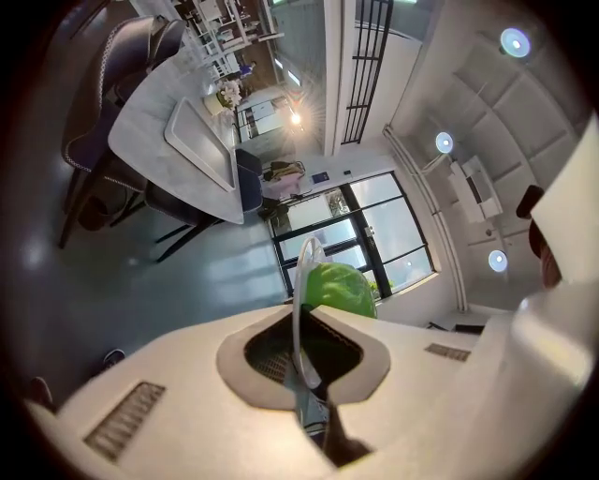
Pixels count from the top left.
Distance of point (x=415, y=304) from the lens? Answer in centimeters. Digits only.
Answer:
314.2
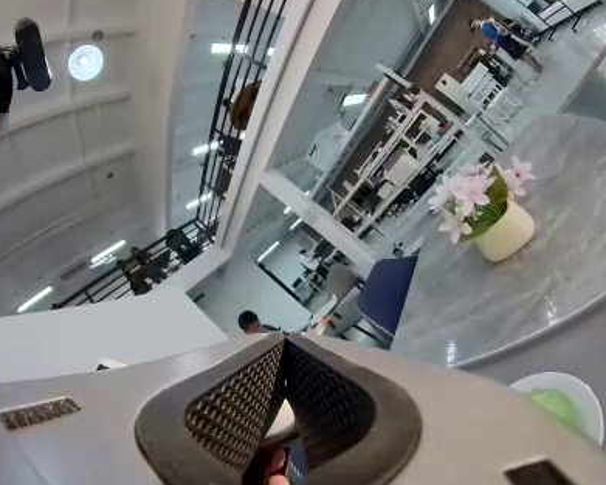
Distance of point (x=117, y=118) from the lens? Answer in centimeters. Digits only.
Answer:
398.9
